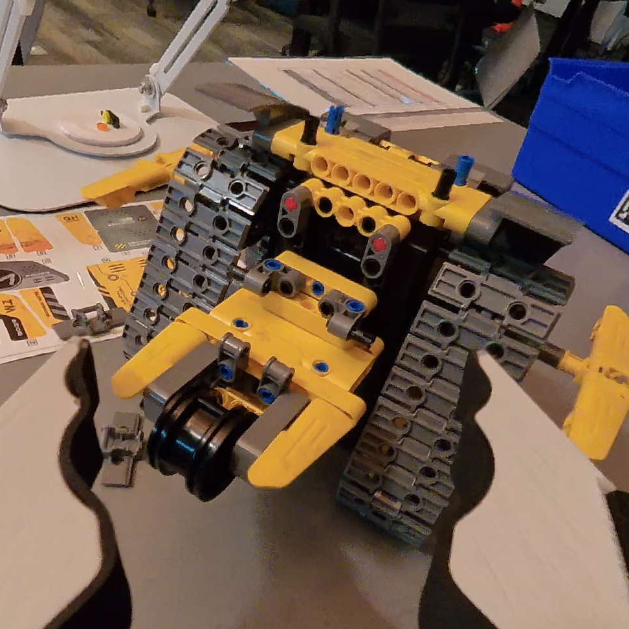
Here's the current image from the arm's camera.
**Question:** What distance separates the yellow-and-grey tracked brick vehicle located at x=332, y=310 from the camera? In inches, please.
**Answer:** That's 6.5 in.

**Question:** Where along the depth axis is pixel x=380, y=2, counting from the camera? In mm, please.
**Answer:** The depth is 2003 mm.

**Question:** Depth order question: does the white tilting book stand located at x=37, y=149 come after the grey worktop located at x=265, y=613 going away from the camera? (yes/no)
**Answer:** yes

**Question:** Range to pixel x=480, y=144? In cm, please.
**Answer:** Somewhere near 63.4 cm.

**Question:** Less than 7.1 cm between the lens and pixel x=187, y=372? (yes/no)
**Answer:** no

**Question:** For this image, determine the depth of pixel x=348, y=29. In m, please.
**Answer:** The depth is 2.173 m.

